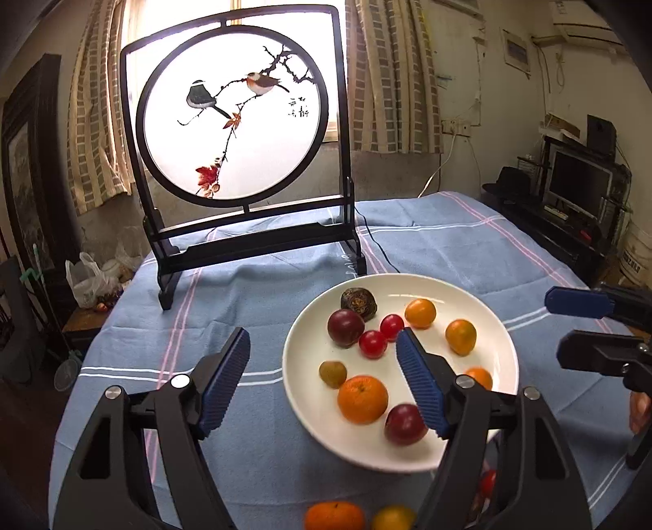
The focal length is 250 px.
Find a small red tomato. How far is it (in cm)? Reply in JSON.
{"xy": [372, 343], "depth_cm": 25.2}
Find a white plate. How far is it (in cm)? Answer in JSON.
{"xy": [363, 446], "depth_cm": 17.4}
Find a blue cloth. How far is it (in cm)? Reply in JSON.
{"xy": [268, 468], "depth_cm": 16.7}
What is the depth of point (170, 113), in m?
0.267
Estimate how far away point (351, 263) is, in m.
0.441
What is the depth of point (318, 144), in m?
0.368
